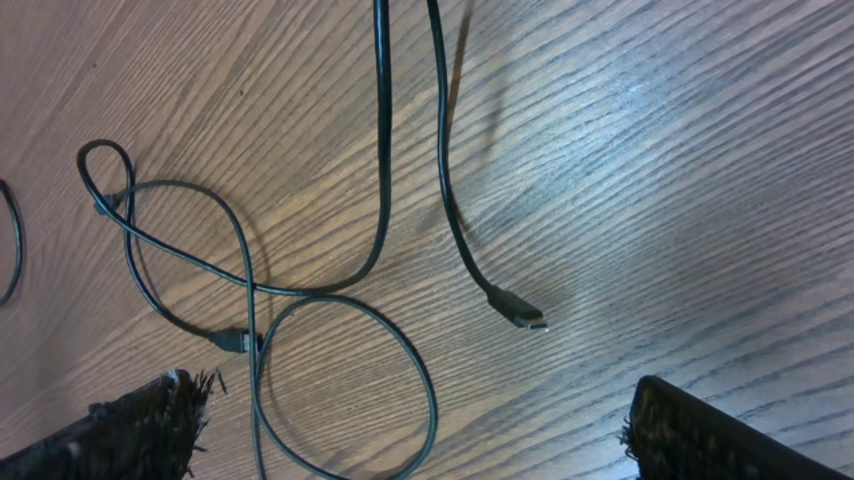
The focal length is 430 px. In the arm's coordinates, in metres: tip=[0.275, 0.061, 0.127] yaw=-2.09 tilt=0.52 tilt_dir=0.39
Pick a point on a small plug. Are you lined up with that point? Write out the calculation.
Small plug: pixel (521, 312)
Going straight down, the gripper lands at: (536, 280)
Offset right in the picture ≈ -0.008 m
Offset up in the picture ≈ -0.017 m
Picture right, in the arm's axes = (cos(yaw), sin(yaw)) = (cos(-2.09), sin(-2.09)) = (-0.496, -0.868)
Picture up, in the arm's axes = (-sin(yaw), cos(yaw)) = (0.868, -0.496)
Move = offset right × picture right + offset up × picture up = -0.008 × (-0.496, -0.868) + (-0.017) × (0.868, -0.496) = (-0.011, 0.015) m
Target = tip + move = (0.275, 0.061) + (-0.011, 0.015) = (0.264, 0.076) m
Distance to move = √((-0.011)² + 0.015²) = 0.019 m
Lined up (within 0.02 m)? 0.019 < 0.02, so yes
